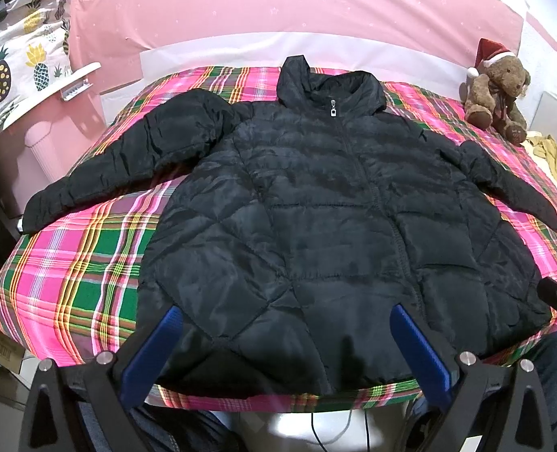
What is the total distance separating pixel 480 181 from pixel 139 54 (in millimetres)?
1223

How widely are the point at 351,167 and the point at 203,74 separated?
72.0 centimetres

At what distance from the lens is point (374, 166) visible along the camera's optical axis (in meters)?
0.341

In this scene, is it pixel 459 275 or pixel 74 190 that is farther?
pixel 74 190

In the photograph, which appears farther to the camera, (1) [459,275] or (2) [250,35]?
(2) [250,35]

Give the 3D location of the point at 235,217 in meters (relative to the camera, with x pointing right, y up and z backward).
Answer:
(-0.043, 0.009, -0.244)

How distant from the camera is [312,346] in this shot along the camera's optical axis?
167 mm

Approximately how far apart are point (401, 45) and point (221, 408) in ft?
3.772

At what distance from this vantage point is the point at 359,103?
48.9cm

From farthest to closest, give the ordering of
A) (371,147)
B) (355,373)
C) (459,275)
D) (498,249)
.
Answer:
(371,147) > (498,249) > (459,275) > (355,373)

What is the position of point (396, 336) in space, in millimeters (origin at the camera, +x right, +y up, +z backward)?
(53, -50, -94)

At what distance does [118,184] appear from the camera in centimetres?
30.4

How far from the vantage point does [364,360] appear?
154mm

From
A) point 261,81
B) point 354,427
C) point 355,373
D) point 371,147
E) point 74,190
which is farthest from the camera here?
point 261,81

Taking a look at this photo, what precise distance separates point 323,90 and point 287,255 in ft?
1.824

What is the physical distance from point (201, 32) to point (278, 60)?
33.0 centimetres

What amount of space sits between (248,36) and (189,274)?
92.5 centimetres

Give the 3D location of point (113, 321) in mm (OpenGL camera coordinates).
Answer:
(-164, -93, -192)

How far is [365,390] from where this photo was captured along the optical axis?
0.169 meters

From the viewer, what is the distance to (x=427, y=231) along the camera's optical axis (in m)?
0.246

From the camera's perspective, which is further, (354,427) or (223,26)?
(223,26)

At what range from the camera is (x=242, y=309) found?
17.5 cm

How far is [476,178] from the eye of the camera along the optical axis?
0.367m
